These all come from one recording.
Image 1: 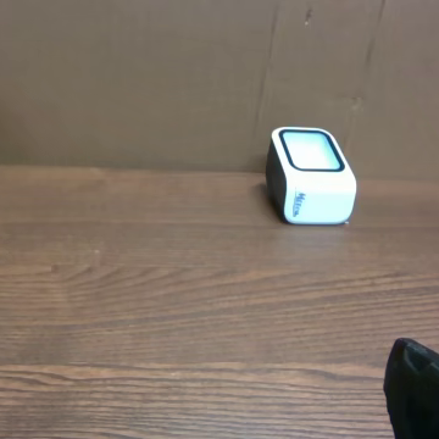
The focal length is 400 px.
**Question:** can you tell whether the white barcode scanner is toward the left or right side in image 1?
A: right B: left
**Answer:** A

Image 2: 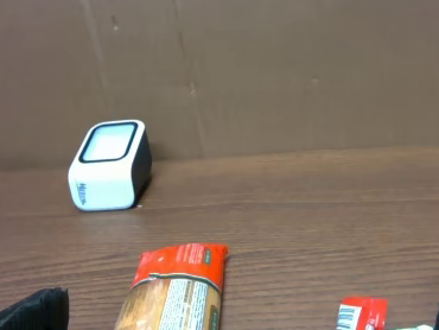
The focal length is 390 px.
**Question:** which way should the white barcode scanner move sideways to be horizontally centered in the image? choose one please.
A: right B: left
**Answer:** A

